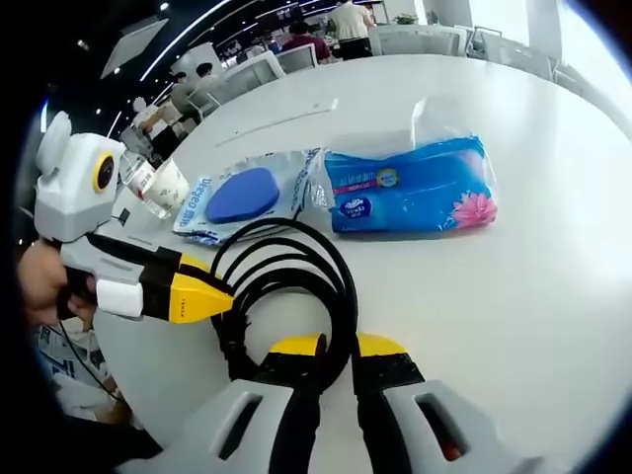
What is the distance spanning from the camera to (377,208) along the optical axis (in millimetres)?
156

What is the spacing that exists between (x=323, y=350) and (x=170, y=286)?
0.10 m

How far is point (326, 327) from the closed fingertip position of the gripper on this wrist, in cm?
2.3

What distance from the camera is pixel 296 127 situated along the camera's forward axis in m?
0.33

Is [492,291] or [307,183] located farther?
[307,183]

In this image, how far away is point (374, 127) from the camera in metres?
0.26

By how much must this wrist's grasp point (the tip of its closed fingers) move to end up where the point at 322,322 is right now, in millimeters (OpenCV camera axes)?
(-18, 6, 17)

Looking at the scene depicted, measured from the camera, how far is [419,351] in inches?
4.58

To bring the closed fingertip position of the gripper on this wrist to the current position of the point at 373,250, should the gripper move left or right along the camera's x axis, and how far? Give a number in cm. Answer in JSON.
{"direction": "right", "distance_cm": 2.3}

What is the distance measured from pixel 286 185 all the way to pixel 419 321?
0.634ft

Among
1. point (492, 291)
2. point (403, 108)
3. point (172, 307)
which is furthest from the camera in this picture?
point (403, 108)

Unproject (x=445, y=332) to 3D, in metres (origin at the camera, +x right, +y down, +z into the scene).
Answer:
(0.078, 0.063, 0.117)

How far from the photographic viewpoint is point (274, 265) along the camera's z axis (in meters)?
0.18

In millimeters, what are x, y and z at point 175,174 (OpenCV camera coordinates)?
(-245, -103, 247)

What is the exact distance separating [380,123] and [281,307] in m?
0.27

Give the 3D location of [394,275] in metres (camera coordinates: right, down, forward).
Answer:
(0.047, 0.026, 0.150)

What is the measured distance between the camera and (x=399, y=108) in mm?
283

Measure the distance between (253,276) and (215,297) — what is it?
60mm

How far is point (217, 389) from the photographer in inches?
5.13

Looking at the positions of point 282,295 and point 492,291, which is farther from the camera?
point 282,295

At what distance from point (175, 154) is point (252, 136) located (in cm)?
50.4

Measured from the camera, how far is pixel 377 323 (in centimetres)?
13.5

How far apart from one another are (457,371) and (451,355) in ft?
0.04

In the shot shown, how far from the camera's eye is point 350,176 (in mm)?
160

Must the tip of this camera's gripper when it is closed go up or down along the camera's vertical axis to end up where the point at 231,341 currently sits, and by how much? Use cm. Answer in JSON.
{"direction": "down", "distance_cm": 2.5}

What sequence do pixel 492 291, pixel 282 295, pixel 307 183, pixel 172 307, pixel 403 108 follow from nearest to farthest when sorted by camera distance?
pixel 172 307 < pixel 492 291 < pixel 282 295 < pixel 307 183 < pixel 403 108

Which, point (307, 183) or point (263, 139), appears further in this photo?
point (263, 139)
